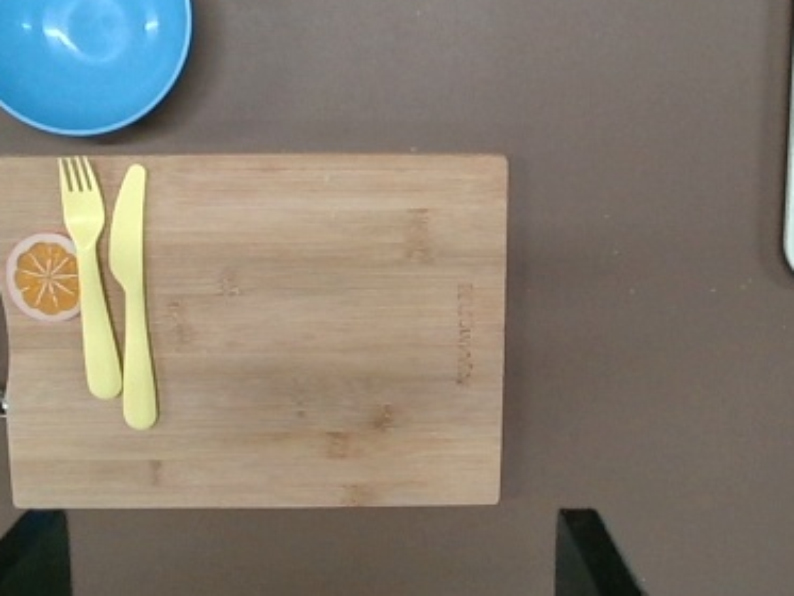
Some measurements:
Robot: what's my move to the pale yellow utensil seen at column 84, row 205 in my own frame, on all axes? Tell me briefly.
16.9 cm left, 3.7 cm up and 36.1 cm forward to get there.
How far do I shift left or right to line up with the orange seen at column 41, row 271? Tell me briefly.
Approximately 19.9 cm left.
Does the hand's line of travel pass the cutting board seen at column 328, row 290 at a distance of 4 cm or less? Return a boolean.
true
